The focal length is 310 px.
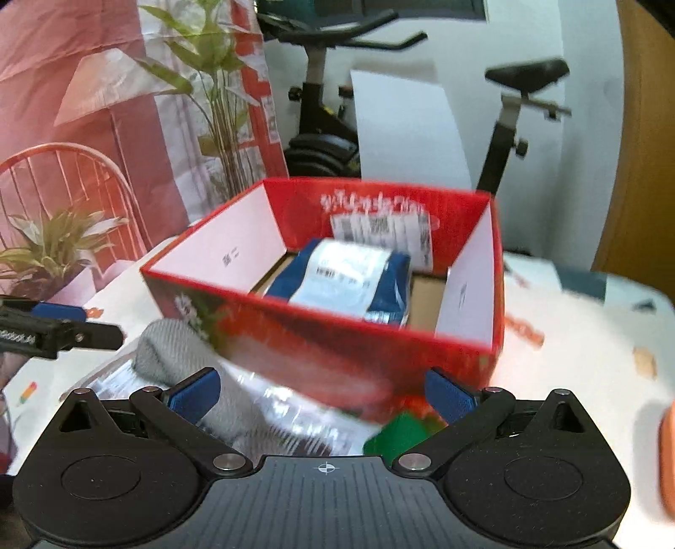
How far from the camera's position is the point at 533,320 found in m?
0.314

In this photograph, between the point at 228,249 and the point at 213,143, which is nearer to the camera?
the point at 228,249

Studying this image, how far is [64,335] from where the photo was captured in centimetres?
14.9

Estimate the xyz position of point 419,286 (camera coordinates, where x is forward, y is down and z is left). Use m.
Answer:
(0.380, -0.011, -0.122)

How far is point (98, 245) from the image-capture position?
47.0 centimetres

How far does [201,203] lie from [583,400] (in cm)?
78.1

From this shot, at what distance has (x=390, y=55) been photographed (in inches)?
33.76

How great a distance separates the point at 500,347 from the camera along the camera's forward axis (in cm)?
14.7

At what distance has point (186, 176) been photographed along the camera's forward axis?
623 mm

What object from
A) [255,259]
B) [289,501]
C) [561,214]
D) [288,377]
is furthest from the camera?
[561,214]

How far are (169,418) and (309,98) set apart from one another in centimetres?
100.1

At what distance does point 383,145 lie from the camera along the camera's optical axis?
80.1 centimetres

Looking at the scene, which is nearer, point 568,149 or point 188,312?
point 188,312

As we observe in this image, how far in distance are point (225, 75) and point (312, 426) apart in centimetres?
77.7

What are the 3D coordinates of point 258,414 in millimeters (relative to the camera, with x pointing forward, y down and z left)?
(238, 96, 51)

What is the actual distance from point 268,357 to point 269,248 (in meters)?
0.224

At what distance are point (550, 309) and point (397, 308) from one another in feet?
0.692

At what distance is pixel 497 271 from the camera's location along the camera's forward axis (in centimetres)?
20.1

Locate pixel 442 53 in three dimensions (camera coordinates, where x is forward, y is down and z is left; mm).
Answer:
(779, -821, -410)

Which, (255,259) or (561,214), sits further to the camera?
(561,214)

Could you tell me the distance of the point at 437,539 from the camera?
0.036 metres

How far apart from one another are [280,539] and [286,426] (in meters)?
0.216

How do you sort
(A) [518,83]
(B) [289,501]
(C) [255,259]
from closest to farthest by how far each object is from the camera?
(B) [289,501] < (C) [255,259] < (A) [518,83]
